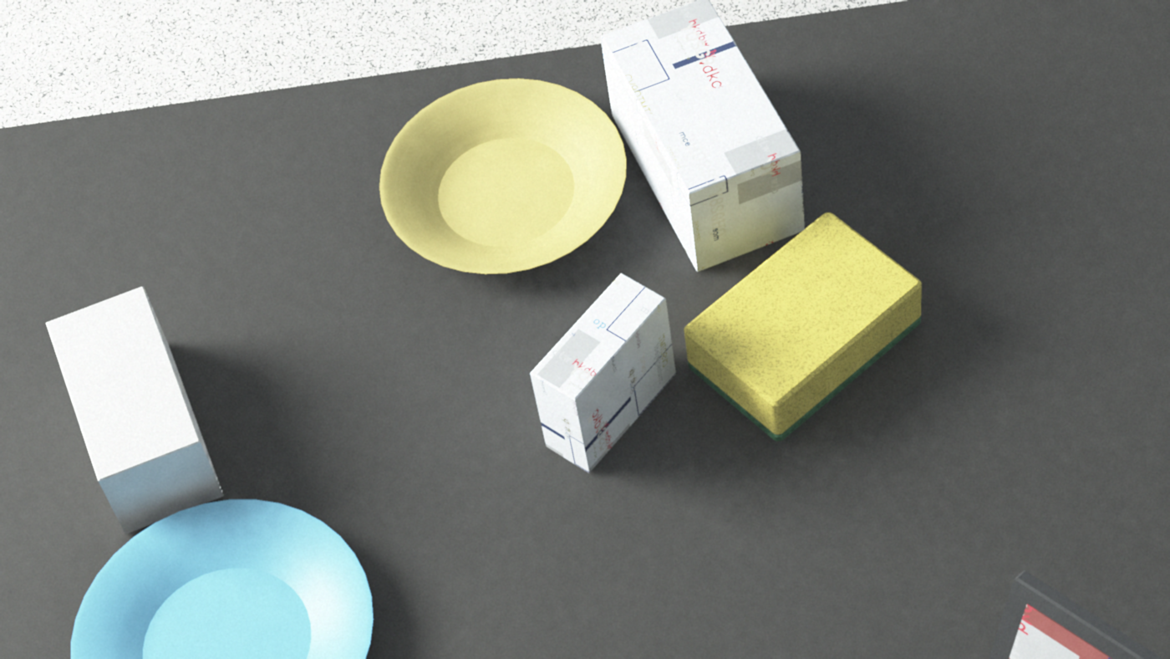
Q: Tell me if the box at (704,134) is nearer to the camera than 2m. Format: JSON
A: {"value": true}
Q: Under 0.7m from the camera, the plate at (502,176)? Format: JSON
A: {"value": false}
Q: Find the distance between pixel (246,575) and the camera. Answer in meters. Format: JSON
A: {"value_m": 1.33}
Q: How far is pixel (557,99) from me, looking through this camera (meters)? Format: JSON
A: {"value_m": 1.49}
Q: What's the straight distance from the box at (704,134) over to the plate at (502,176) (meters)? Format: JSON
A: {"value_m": 0.15}
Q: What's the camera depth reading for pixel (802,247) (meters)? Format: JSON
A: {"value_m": 1.38}
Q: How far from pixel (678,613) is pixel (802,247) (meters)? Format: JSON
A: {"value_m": 0.22}
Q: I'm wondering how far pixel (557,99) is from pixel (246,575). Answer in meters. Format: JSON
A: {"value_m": 0.35}
